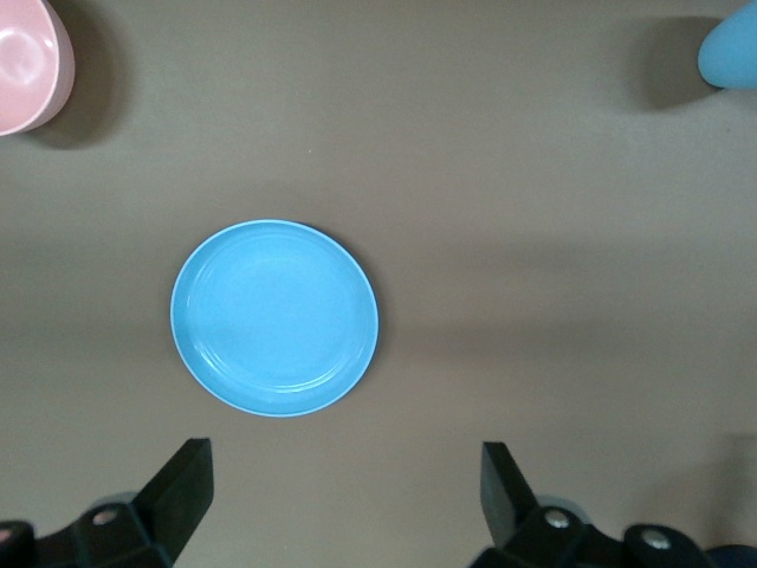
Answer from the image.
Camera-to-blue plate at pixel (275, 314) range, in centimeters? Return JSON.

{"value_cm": 45.9}

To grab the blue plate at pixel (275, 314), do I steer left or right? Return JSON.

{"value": "left"}

